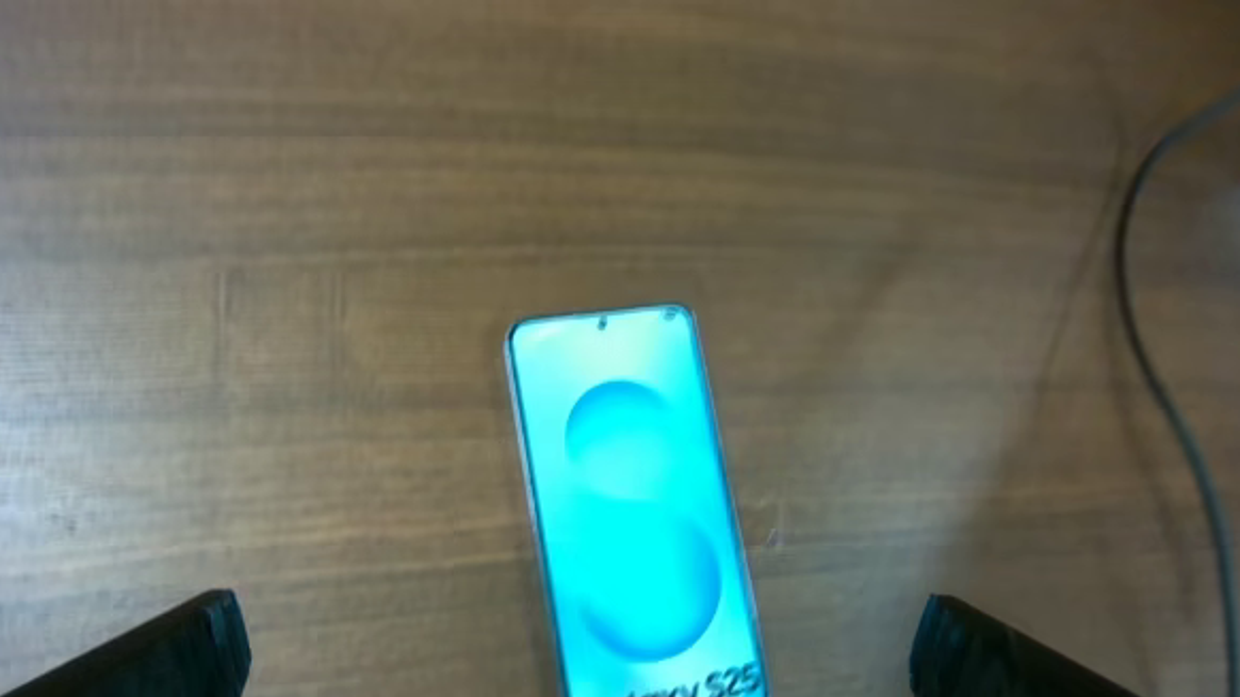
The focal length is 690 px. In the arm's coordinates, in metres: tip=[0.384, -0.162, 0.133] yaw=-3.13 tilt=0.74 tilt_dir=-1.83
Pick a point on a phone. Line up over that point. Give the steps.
Phone: pixel (629, 501)
Spot straight below the gripper: (486, 588)
Error right in the image ≈ 0.047 m
Error up in the image ≈ 0.029 m
Image right, in the arm's axes = (cos(yaw), sin(yaw)) = (cos(-3.13), sin(-3.13)) = (-1.000, -0.012)
Image up, in the arm's axes = (-sin(yaw), cos(yaw)) = (0.012, -1.000)
Move = error right × image right + error up × image up = 0.047 × (-1.000, -0.012) + 0.029 × (0.012, -1.000) = (-0.047, -0.030) m
Goal = tip + move = (0.384, -0.162) + (-0.047, -0.030) = (0.337, -0.192) m
Length of the move = √((-0.047)² + (-0.030)²) = 0.056 m
Lined up to begin with (within 0.02 m)? 0.056 ≥ 0.02, so no
